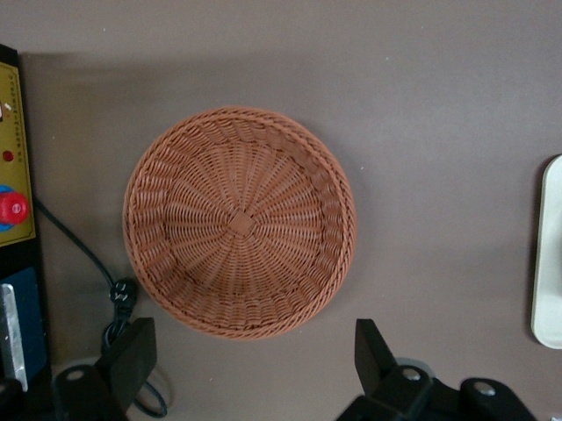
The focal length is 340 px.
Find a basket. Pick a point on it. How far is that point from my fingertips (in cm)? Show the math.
Where the fingertips would meet: pixel (258, 324), depth ≈ 16.3 cm
Basket: pixel (239, 210), depth ≈ 45.6 cm
Ahead = object depth - fingertip depth = 45.6 - 16.3 = 29.3 cm
Right of the fingertips ≈ -4.7 cm
Down from the fingertips ≈ -5.8 cm
Distance = sqrt(ahead^2 + right^2 + down^2) = sqrt(29.3^2 + (-4.7)^2 + (-5.8)^2) = 30.2 cm
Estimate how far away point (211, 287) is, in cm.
48.1
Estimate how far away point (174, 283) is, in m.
0.464
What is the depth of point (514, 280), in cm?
46.1
